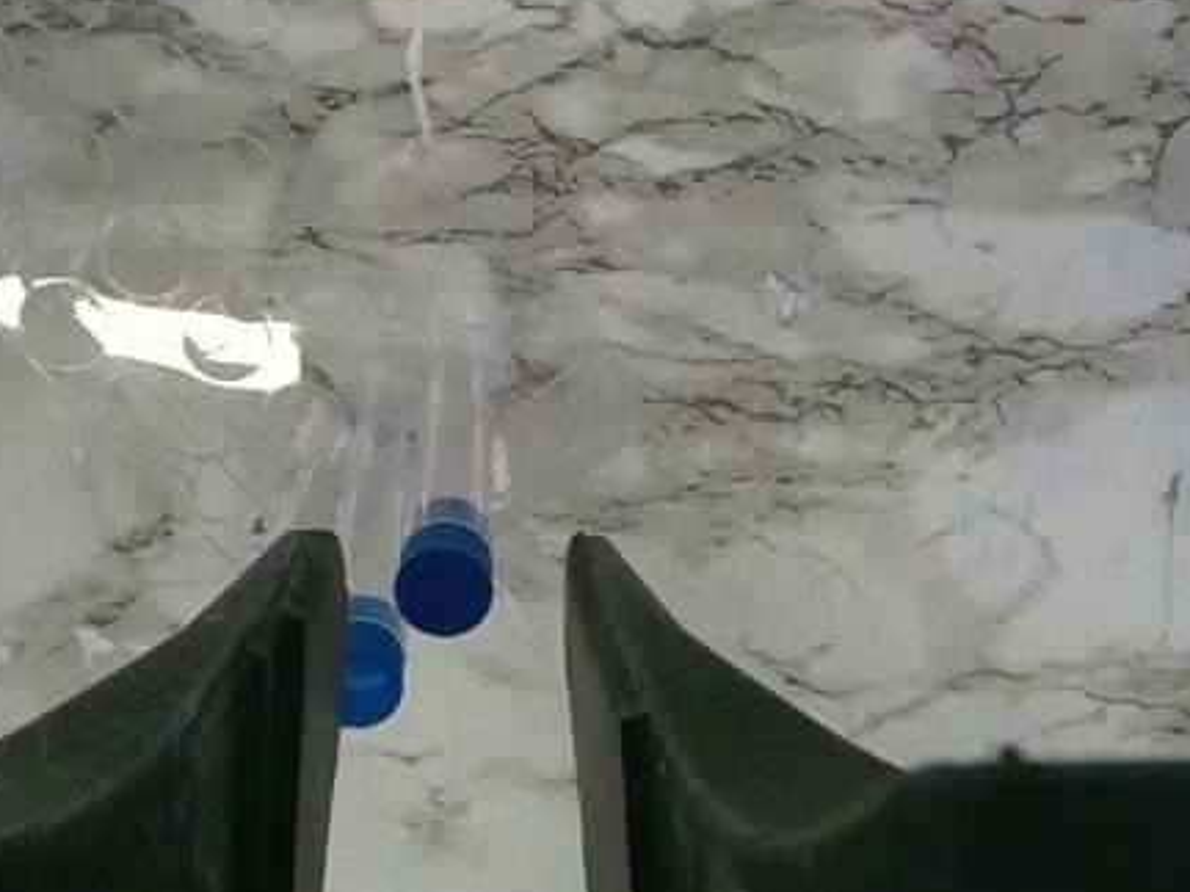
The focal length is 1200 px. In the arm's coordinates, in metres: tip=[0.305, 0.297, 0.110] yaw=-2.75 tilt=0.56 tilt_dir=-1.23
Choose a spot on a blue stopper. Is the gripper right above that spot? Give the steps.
Blue stopper: pixel (443, 584)
Going straight down, the gripper lands at: (454, 538)
Offset right in the picture ≈ -0.002 m
Offset up in the picture ≈ -0.006 m
Picture right, in the arm's axes = (cos(yaw), sin(yaw)) = (cos(-2.75), sin(-2.75)) = (-0.924, -0.382)
Picture up, in the arm's axes = (-sin(yaw), cos(yaw)) = (0.382, -0.924)
Move = offset right · picture right + offset up · picture up = -0.002 · (-0.924, -0.382) + (-0.006) · (0.382, -0.924) = (0.000, 0.006) m
Goal = tip + move = (0.305, 0.297) + (0.000, 0.006) = (0.305, 0.303) m
Length of the move = √(0.000² + 0.006²) = 0.006 m
Lined up (within 0.02 m)? 0.006 < 0.02, so yes
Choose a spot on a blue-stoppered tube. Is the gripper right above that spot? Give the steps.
Blue-stoppered tube: pixel (371, 512)
Going straight down, the gripper lands at: (454, 538)
Offset right in the picture ≈ -0.018 m
Offset up in the picture ≈ -0.031 m (as if seen from straight overhead; perspective puts the point's pixel above the landing spot)
Picture right, in the arm's axes = (cos(yaw), sin(yaw)) = (cos(-2.75), sin(-2.75)) = (-0.924, -0.382)
Picture up, in the arm's axes = (-sin(yaw), cos(yaw)) = (0.382, -0.924)
Move = offset right · picture right + offset up · picture up = -0.018 · (-0.924, -0.382) + (-0.031) · (0.382, -0.924) = (0.005, 0.036) m
Goal = tip + move = (0.305, 0.297) + (0.005, 0.036) = (0.310, 0.333) m
Length of the move = √(0.005² + 0.036²) = 0.036 m
Lined up (within 0.02 m)? 0.036 ≥ 0.02, so no
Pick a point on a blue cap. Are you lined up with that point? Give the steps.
Blue cap: pixel (371, 653)
Going straight down, the gripper lands at: (454, 538)
Offset right in the picture ≈ -0.012 m
Offset up in the picture ≈ -0.017 m
Picture right, in the arm's axes = (cos(yaw), sin(yaw)) = (cos(-2.75), sin(-2.75)) = (-0.924, -0.382)
Picture up, in the arm's axes = (-sin(yaw), cos(yaw)) = (0.382, -0.924)
Move = offset right · picture right + offset up · picture up = -0.012 · (-0.924, -0.382) + (-0.017) · (0.382, -0.924) = (0.005, 0.020) m
Goal = tip + move = (0.305, 0.297) + (0.005, 0.020) = (0.310, 0.317) m
Length of the move = √(0.005² + 0.020²) = 0.021 m
Lined up (within 0.02 m)? 0.021 ≥ 0.02, so no
